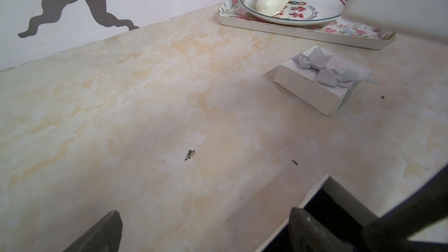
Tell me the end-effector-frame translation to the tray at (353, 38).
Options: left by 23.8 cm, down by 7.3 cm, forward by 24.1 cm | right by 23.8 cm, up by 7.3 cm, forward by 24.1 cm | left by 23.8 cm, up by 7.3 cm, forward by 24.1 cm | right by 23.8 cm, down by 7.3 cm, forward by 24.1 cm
right by 23.8 cm, up by 7.3 cm, forward by 24.1 cm
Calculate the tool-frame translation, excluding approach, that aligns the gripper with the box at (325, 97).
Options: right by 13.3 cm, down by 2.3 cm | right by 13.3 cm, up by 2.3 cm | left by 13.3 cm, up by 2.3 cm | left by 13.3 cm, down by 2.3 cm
right by 13.3 cm, up by 2.3 cm
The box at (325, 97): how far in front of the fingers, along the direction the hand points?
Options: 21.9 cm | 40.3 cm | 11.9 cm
11.9 cm
